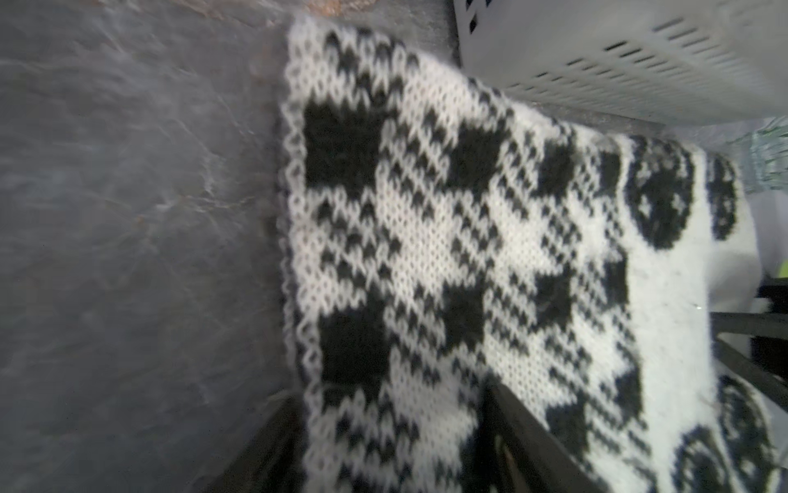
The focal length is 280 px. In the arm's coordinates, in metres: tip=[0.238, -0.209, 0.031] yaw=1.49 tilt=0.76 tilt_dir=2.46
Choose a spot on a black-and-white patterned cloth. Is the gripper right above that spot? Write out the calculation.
Black-and-white patterned cloth: pixel (502, 242)
Where the gripper would land: (395, 398)
Offset right in the image ≈ 0.031 m
Offset up in the image ≈ 0.051 m
Image right, in the arm's axes = (cos(yaw), sin(yaw)) = (cos(1.49), sin(1.49)) = (0.081, 0.997)
Image up, in the arm's axes = (-sin(yaw), cos(yaw)) = (-0.997, 0.081)
Move = offset right × image right + offset up × image up = 0.031 × (0.081, 0.997) + 0.051 × (-0.997, 0.081) = (-0.048, 0.035) m
Target = tip + move = (0.238, -0.209) + (-0.048, 0.035) = (0.190, -0.174) m
Length of the move = √((-0.048)² + 0.035²) = 0.059 m
Lined up (within 0.02 m)? 0.059 ≥ 0.02, so no
